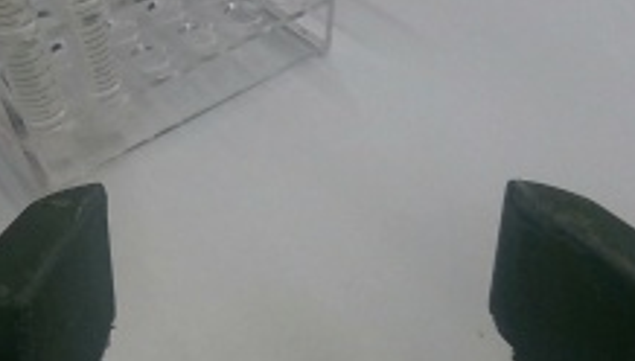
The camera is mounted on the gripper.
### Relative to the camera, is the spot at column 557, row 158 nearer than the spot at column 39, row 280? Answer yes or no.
No

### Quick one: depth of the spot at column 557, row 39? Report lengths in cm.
The spot at column 557, row 39 has a depth from the camera of 33.1 centimetres.

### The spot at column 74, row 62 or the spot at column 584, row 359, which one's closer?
From the camera's viewpoint, the closer of the spot at column 584, row 359 and the spot at column 74, row 62 is the spot at column 584, row 359.

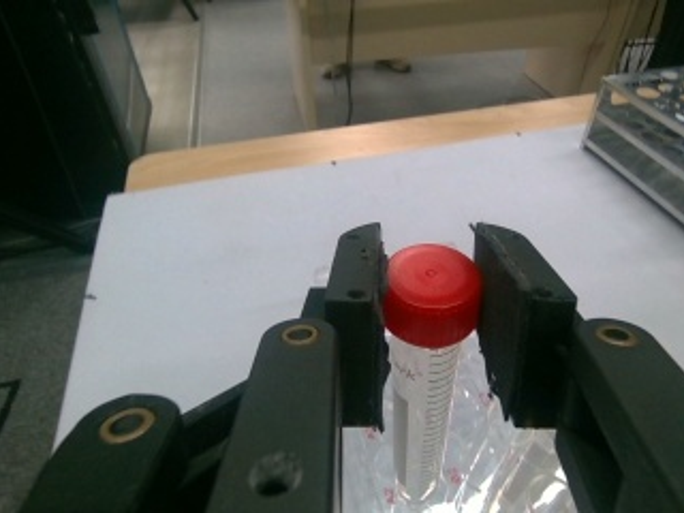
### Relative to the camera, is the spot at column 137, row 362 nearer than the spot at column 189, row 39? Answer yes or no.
Yes

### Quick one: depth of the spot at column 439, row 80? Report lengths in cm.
The spot at column 439, row 80 has a depth from the camera of 221.9 centimetres.

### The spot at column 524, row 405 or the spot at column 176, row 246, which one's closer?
From the camera's viewpoint, the closer of the spot at column 176, row 246 and the spot at column 524, row 405 is the spot at column 524, row 405.

